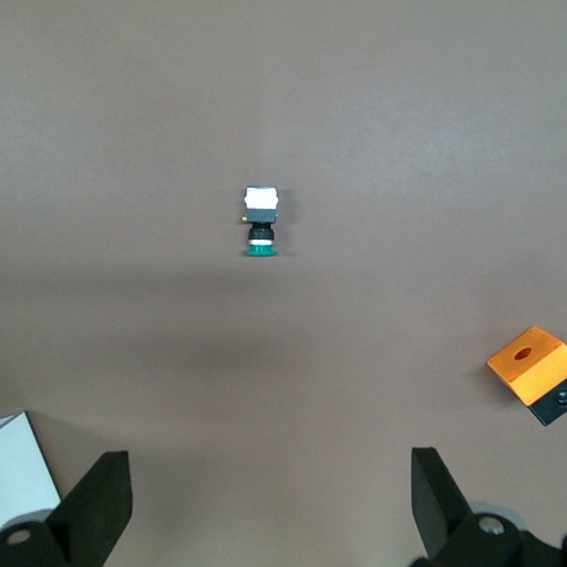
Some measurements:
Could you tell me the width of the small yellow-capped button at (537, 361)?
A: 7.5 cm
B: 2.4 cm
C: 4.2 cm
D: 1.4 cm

A

